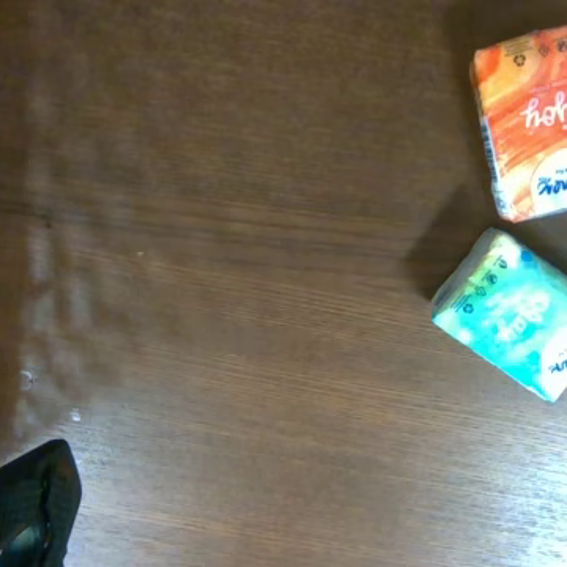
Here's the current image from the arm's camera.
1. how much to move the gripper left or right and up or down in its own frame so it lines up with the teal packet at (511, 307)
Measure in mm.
You'd move 82 millimeters to the right and 41 millimeters down.
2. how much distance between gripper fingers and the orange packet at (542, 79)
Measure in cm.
Around 18.7 centimeters, I'd say.
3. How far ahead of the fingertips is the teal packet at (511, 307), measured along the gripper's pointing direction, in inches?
Approximately 5.4 inches.
